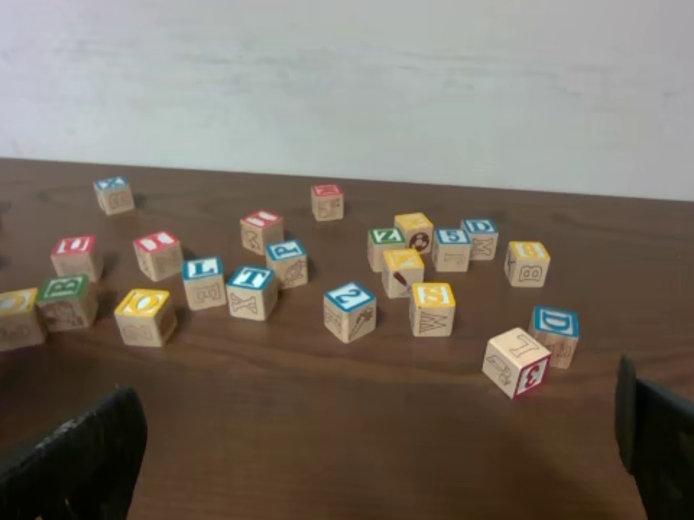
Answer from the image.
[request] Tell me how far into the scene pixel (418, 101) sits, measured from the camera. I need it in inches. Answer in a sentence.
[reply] Measured from the camera, pixel (418, 101) is 21.8 inches away.
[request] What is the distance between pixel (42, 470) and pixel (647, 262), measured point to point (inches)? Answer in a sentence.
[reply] The vector from pixel (42, 470) to pixel (647, 262) has a length of 19.6 inches.
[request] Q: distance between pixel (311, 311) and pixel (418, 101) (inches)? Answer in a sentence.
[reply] The distance separating pixel (311, 311) and pixel (418, 101) is roughly 12.1 inches.
